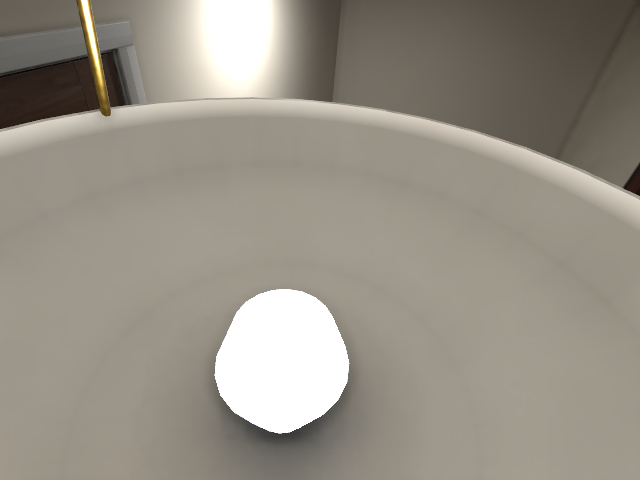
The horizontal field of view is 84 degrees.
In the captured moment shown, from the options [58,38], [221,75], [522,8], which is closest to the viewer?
[58,38]

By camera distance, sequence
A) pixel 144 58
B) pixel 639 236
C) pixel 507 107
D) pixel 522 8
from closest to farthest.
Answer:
pixel 639 236 → pixel 144 58 → pixel 522 8 → pixel 507 107

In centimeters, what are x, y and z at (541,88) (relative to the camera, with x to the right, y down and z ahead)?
(138.9, -95.0, 224.1)

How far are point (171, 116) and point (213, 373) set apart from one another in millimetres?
171

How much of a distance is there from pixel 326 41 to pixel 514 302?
2408mm

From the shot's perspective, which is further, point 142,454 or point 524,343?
point 524,343

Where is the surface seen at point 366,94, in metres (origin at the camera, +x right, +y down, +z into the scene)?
(0.338, -1.057, 2.598)

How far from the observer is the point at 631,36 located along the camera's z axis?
1.854 meters

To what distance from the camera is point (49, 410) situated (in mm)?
147

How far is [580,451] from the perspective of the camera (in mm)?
137

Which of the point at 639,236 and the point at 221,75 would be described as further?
the point at 221,75

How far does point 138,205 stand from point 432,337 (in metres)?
0.193

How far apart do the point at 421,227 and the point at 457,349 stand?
82 millimetres

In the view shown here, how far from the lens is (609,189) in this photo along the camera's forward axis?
190 mm

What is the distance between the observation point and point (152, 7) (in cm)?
90.3

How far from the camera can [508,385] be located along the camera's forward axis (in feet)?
0.544

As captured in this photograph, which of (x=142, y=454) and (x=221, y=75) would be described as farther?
(x=221, y=75)

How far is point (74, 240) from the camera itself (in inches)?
7.75

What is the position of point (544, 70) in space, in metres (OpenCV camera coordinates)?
(1.372, -1.036, 2.184)

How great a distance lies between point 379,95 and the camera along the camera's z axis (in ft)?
8.442

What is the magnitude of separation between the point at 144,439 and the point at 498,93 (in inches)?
106.88

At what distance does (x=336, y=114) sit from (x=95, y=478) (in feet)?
0.805

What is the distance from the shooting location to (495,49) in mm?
2202
